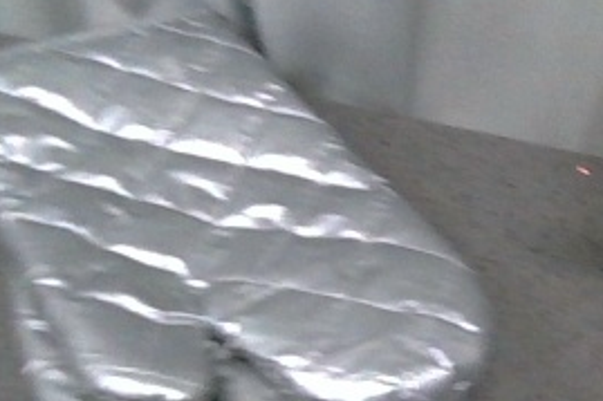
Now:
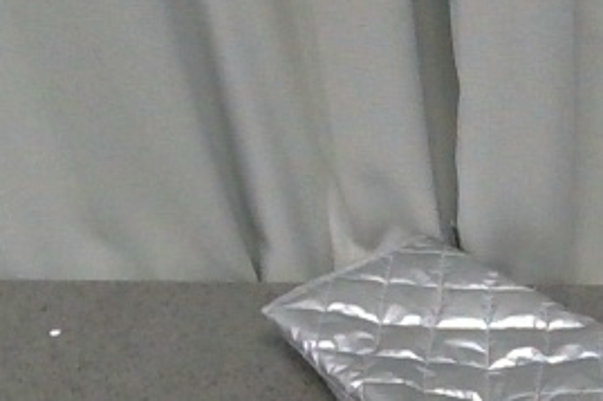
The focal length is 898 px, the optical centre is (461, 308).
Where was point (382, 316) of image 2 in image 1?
[95, 118]
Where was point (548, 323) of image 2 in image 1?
[321, 174]
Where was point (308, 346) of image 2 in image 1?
out of view
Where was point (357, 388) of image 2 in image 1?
[4, 224]
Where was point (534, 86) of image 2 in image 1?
out of view
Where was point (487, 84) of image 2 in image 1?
out of view
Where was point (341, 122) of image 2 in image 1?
out of view
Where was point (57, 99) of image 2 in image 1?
out of view
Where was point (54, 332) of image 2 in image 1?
out of view
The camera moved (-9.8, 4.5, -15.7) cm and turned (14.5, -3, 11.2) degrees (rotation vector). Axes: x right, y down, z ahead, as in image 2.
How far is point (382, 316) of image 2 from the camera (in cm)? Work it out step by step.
In image 1: (95, 118)
Lens distortion: small
Without the rotation = (95, 118) rotated by (-14.5, 3, -11.2) degrees = (145, 416)
Disparity in x = 145 - 382 = -237 px
Pixels from centre = 145 - 461 = -316 px
Depth = (focal length * move right - pixels from centre * move ahead) / disparity = (898 * (-9.8) - (-316) * (-15.7)) / (-237) = (-8800.4 - 4961.2) / (-237) = -13761.6 / (-237) = 58.1 cm
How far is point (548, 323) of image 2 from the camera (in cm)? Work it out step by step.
In image 1: (321, 174)
Lens distortion: small
Without the rotation = (321, 174) rotated by (-14.5, 3, -11.2) degrees = (368, 426)
Disparity in x = 368 - 548 = -180 px
Pixels from centre = 368 - 461 = -93 px
Depth = (focal length * move right - pixels from centre * move ahead) / disparity = (898 * (-9.8) - (-93) * (-15.7)) / (-180) = (-8800.4 - 1460.1) / (-180) = -10260.5 / (-180) = 57.0 cm
